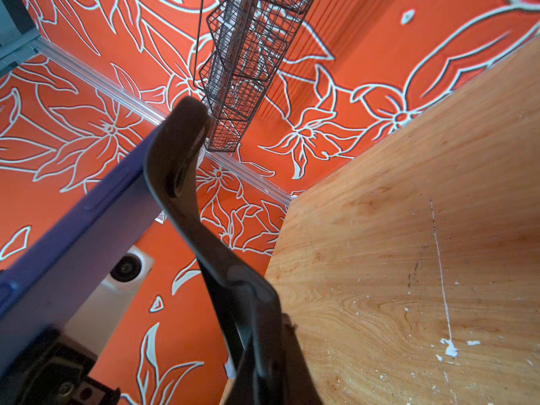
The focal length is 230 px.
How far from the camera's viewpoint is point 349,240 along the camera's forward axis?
0.435 metres

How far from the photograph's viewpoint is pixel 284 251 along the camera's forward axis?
690 mm

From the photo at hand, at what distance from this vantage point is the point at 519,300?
18.8 cm

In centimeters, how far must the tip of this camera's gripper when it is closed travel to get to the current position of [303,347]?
37.5

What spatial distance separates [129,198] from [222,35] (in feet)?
1.533

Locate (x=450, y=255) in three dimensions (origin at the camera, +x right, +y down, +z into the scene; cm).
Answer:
(20.5, 5.6, 25.7)

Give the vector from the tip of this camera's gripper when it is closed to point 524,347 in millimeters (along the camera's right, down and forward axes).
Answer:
(196, 56, 79)

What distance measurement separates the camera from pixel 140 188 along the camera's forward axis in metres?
0.087

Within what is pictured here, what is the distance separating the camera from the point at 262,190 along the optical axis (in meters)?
0.887

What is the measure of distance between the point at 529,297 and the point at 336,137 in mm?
465

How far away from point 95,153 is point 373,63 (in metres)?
0.784

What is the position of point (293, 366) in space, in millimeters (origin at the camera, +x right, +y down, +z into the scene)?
(7, 44, 66)

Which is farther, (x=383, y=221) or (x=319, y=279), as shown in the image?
(x=319, y=279)

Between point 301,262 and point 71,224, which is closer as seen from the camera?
point 71,224

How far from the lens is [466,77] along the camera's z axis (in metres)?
0.373

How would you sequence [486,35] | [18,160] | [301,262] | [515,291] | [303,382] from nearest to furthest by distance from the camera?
[303,382] → [515,291] → [486,35] → [301,262] → [18,160]

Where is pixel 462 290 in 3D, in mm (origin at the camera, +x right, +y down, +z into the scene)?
(195, 83, 230)

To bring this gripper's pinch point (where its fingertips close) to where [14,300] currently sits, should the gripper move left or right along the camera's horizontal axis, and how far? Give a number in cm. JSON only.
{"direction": "left", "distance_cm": 7.0}

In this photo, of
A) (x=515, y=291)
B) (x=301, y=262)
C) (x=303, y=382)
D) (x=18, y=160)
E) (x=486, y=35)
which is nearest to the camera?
(x=303, y=382)

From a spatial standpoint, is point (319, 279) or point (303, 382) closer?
point (303, 382)

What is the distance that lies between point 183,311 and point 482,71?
2.752 feet

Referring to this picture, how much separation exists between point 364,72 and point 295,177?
402mm

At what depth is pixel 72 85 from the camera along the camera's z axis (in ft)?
2.364

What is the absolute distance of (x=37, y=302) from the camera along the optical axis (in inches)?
2.85

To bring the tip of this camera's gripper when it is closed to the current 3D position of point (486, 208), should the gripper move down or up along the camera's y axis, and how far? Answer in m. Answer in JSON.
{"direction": "up", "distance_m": 0.042}

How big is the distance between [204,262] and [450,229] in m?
0.307

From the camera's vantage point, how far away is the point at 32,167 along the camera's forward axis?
625 millimetres
